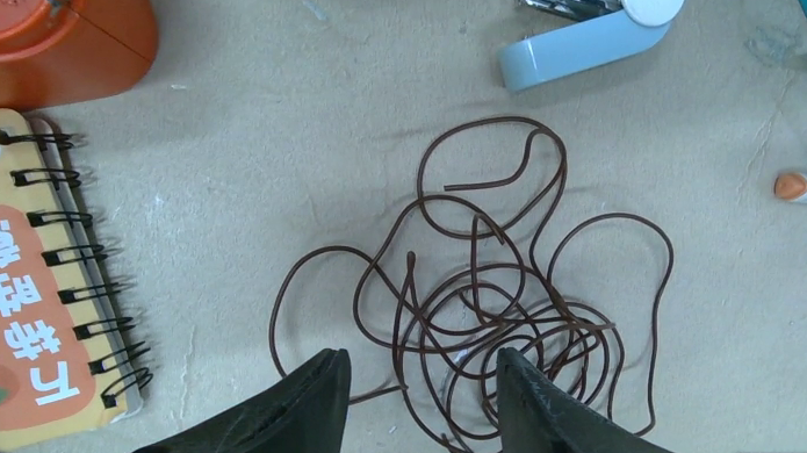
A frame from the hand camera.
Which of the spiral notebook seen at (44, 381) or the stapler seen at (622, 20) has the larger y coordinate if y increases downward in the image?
The spiral notebook.
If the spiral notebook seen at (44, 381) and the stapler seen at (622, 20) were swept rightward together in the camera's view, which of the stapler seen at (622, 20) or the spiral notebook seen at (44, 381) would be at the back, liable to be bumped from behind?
The spiral notebook.
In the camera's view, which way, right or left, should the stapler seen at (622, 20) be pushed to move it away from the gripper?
Right.
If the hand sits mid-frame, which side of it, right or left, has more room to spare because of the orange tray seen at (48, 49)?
Right.
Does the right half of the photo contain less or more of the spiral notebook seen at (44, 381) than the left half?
Less.
